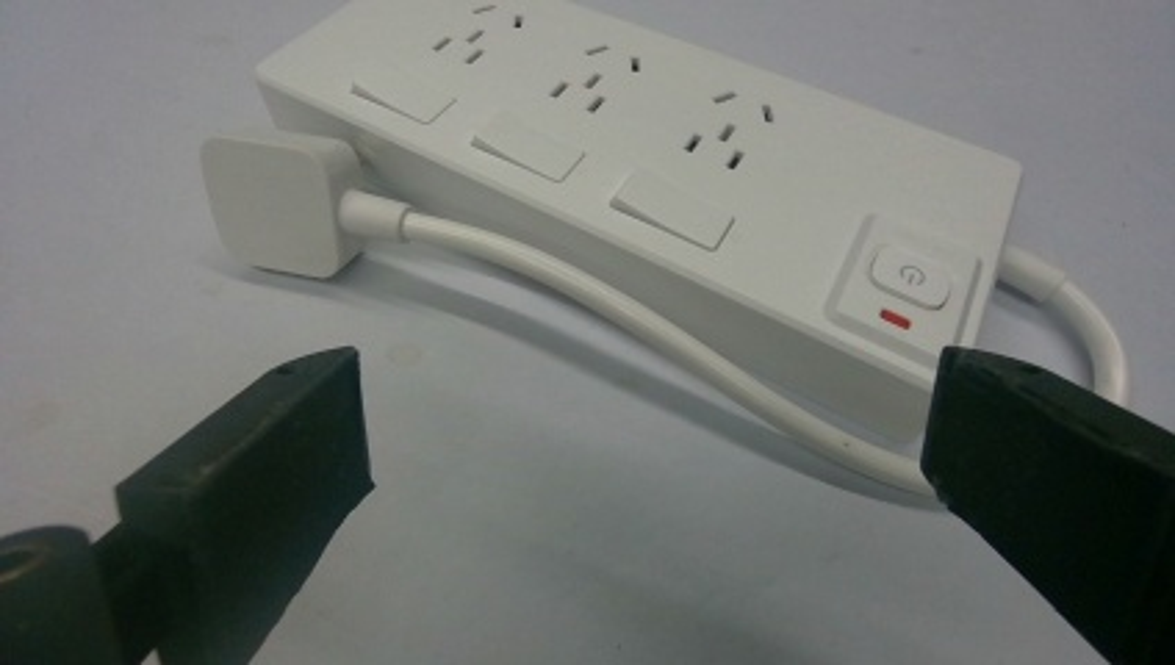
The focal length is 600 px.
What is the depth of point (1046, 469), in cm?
7.2
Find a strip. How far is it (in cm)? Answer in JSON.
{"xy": [652, 167], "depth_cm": 16.2}
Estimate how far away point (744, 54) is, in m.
0.23
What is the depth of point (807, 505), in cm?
13.9
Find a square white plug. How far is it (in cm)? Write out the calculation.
Pixel: (278, 200)
Edges: (279, 131), (279, 270)
Apparent span = 270 - 131 = 139 px
True span ≈ 3.7 cm
Depth = focal length · true span / apparent span = 600 · 3.7 / 139 = 16.0 cm
